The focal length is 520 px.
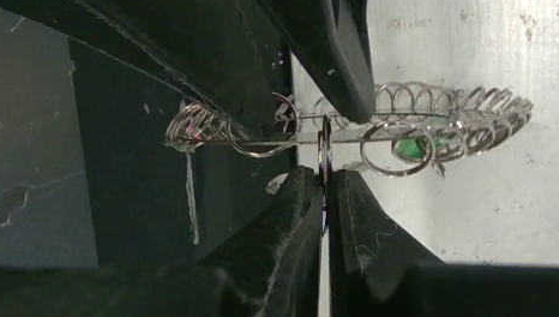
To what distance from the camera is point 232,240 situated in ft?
0.30

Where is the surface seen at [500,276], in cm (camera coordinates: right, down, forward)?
(1.4, 0.8, 3.3)

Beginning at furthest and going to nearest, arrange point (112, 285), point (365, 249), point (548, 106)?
point (548, 106) > point (365, 249) > point (112, 285)

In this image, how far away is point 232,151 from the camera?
0.32 metres

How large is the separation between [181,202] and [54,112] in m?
0.10

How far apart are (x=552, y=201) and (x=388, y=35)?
0.418 feet

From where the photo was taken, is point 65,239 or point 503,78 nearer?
point 503,78

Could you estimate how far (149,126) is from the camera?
324 millimetres

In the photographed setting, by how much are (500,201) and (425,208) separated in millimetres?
42

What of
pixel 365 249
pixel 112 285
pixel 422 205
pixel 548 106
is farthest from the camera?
pixel 422 205

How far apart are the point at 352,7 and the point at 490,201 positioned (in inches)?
7.48

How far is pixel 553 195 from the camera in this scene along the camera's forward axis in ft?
0.89

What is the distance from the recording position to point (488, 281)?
0.03 m

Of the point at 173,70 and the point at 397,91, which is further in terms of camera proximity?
the point at 397,91

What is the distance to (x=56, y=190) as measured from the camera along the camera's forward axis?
353mm

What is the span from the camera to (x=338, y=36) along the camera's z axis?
0.12 meters

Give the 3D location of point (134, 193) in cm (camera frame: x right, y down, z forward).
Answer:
(-8.9, 2.1, 33.9)

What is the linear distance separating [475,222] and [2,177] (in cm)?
30.0

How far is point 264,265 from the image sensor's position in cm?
7.8

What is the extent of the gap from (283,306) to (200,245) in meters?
0.28

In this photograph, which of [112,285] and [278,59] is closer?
[112,285]

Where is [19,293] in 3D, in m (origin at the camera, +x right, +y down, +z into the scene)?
(-0.016, 0.009, 0.036)

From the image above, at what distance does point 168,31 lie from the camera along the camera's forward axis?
10.8 cm
